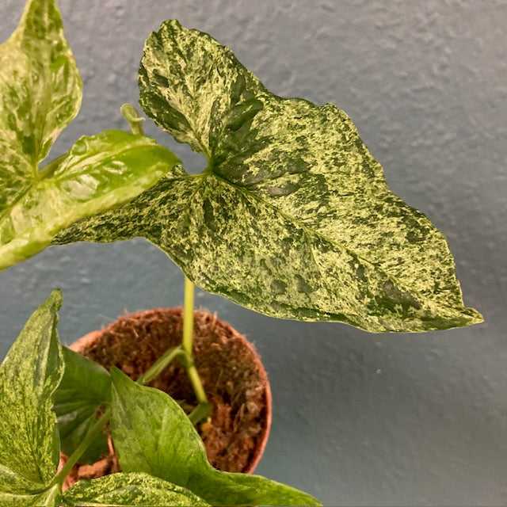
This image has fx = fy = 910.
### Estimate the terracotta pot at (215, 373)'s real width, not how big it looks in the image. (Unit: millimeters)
Approx. 105 millimeters

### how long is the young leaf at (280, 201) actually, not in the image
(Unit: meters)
Approx. 0.134 meters

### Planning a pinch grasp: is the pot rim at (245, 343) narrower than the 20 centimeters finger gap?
Yep

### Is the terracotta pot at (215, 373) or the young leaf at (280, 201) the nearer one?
The young leaf

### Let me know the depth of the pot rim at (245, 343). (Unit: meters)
Approx. 0.429 meters

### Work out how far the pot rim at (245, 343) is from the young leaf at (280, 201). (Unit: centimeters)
Approx. 13.3 centimeters

